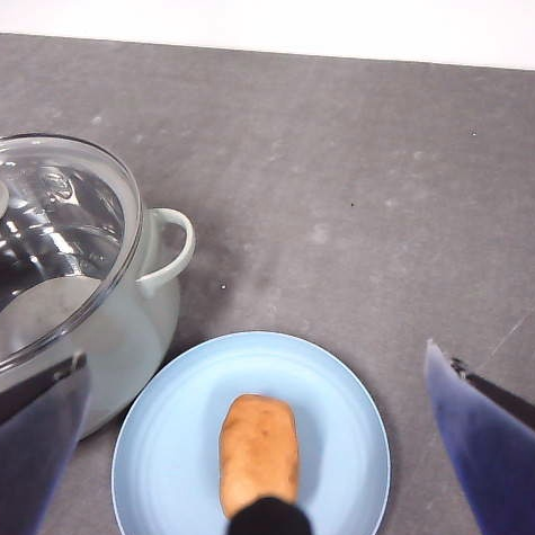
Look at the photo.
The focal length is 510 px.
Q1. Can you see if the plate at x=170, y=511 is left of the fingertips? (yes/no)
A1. yes

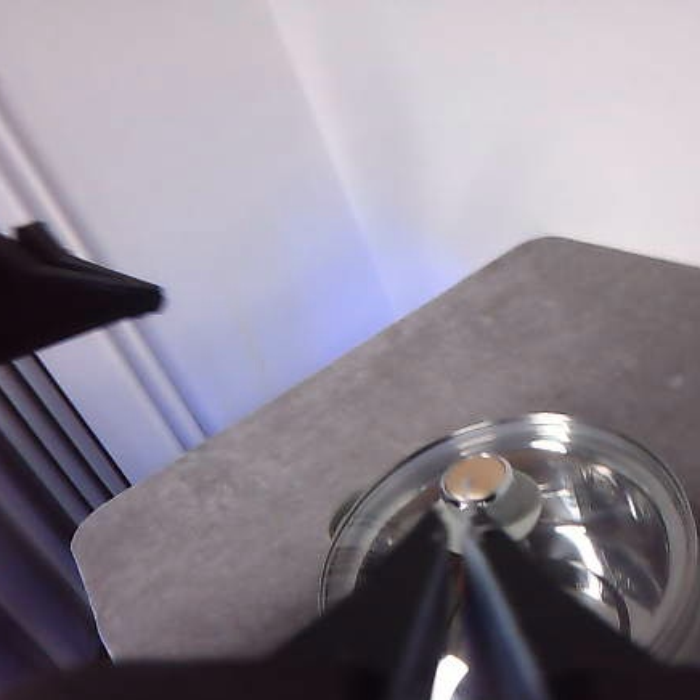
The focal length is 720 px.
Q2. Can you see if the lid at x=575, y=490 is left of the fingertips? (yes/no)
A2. no

